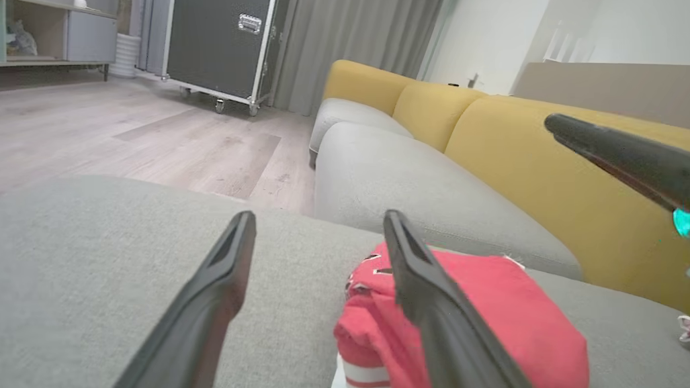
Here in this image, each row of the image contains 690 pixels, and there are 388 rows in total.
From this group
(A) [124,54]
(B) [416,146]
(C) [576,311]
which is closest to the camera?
(C) [576,311]

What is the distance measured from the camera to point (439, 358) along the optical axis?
0.247 ft

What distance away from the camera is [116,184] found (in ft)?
1.25

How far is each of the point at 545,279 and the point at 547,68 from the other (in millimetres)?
1535

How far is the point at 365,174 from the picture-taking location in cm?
83.4

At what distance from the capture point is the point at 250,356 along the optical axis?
0.21 metres

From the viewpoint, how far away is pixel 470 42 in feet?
8.26

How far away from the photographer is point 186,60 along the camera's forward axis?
2.32m

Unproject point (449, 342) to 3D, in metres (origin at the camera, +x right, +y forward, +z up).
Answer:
(0.023, 0.074, -0.033)

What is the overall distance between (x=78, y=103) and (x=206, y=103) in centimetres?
107.5

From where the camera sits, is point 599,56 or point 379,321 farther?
point 599,56

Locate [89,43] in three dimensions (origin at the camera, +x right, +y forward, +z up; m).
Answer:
(-1.721, 2.039, 1.021)

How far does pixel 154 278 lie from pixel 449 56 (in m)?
3.07

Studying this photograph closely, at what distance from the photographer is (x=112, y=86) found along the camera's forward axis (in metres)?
2.27

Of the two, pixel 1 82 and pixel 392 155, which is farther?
pixel 1 82

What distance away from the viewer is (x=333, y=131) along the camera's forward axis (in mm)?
1450

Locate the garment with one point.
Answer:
(491, 315)

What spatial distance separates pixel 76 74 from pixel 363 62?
2570 millimetres
